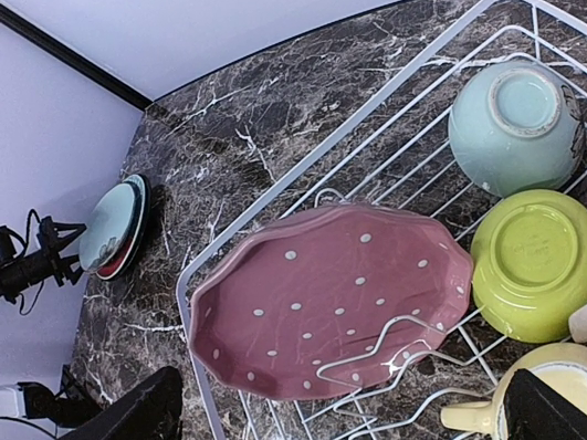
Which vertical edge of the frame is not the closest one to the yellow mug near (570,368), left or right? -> left
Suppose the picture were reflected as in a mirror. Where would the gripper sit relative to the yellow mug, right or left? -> right
